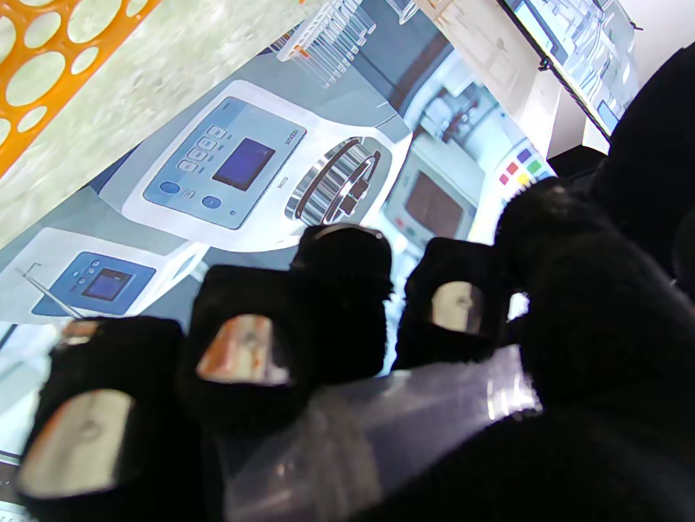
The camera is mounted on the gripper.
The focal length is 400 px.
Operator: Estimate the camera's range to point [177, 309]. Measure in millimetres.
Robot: Around 582 mm.
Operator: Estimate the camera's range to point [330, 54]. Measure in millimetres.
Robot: Around 1030 mm.
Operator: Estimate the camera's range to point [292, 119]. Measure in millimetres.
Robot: Around 856 mm.
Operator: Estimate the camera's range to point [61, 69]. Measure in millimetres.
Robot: Around 161 mm.
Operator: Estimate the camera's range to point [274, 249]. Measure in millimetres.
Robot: Around 712 mm.
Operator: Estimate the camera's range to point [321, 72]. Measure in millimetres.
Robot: Around 976 mm.
